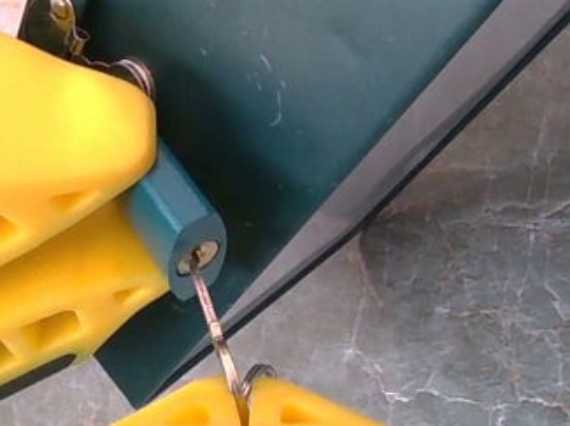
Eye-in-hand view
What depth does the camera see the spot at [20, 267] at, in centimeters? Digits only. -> 11.8
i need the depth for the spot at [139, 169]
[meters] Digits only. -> 0.110
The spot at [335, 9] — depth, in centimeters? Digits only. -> 9.9
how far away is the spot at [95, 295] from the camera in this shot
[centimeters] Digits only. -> 12.4
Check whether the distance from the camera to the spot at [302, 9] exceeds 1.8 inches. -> yep
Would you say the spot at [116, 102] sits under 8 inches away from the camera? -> yep
